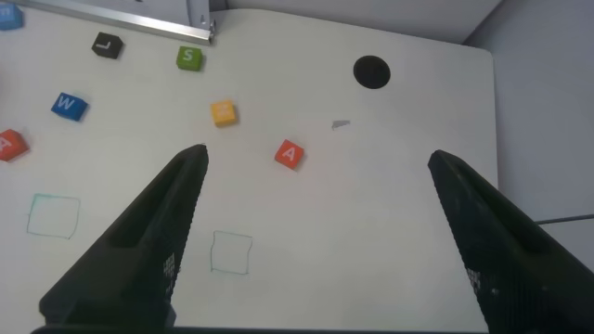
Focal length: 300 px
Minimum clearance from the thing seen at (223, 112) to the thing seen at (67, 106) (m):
0.170
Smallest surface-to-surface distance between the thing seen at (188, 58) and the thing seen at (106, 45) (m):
0.084
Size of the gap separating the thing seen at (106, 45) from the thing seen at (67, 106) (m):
0.073
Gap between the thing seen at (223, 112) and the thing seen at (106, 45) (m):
0.162
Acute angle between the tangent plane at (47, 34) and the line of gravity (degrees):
90
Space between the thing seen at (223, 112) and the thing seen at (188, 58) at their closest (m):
0.064
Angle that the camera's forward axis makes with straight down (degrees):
16
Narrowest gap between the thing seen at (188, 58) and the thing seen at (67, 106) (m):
0.134
